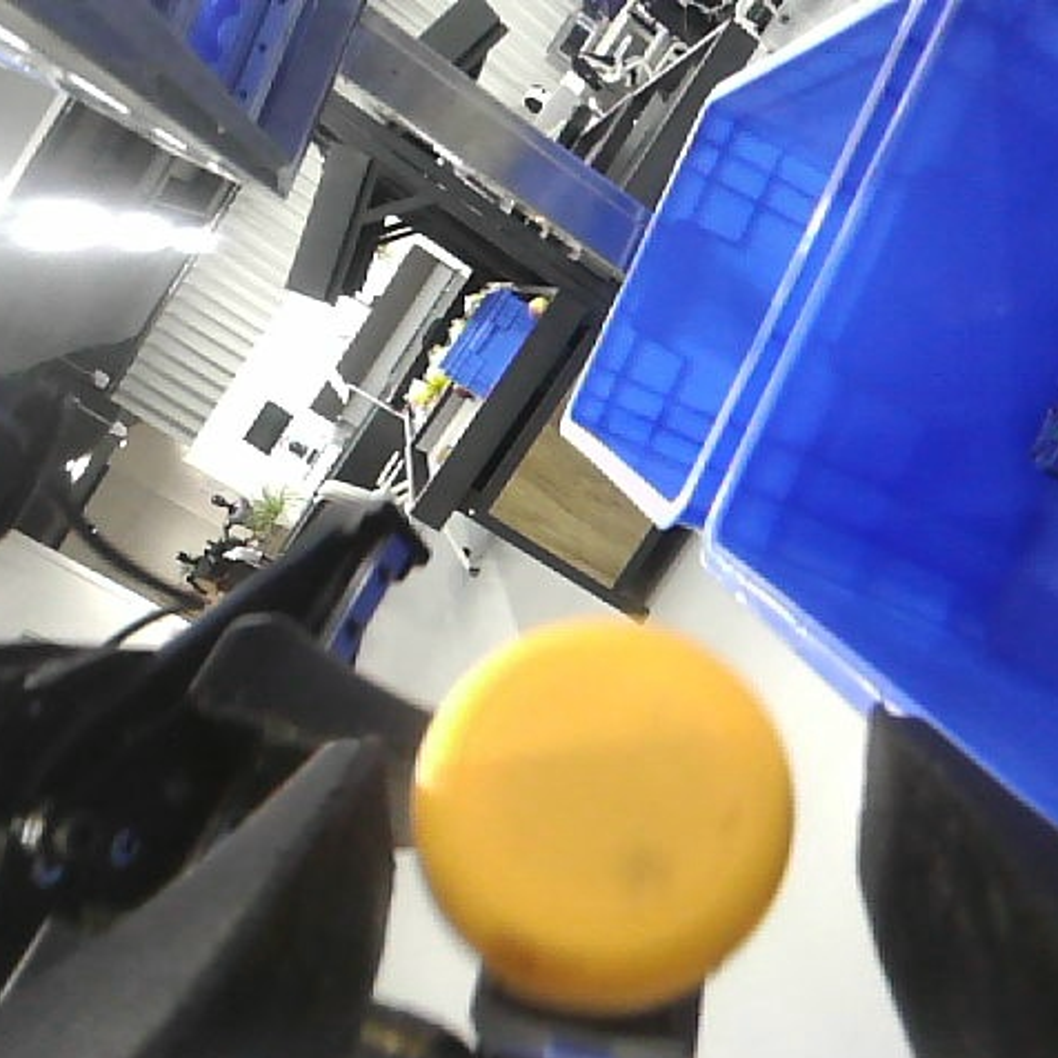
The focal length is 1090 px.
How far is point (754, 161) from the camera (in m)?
0.913
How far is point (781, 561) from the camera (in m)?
0.522
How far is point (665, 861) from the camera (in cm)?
10.3
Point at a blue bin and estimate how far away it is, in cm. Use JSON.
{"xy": [967, 590], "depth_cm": 55.7}
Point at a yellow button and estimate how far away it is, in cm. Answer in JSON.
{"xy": [605, 787], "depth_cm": 10.6}
